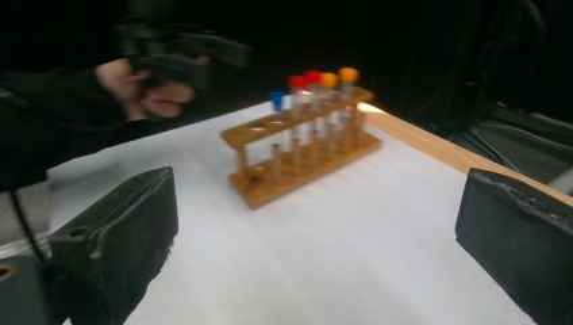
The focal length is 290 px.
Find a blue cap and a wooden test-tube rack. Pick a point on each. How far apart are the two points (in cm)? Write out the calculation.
Blue cap: at (277, 95), depth ≈ 36.0 cm
Wooden test-tube rack: at (341, 138), depth ≈ 45.9 cm
Gap across the image ≈ 10.7 cm
Depth gap = 45.9 - 36.0 = 9.9 cm
Straight-line distance = √(gap across the image² + depth gap²) = √(10.7² + 9.9²) = 14.6 cm
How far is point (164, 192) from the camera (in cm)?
8.1
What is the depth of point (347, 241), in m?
0.326
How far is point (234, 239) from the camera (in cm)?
33.4
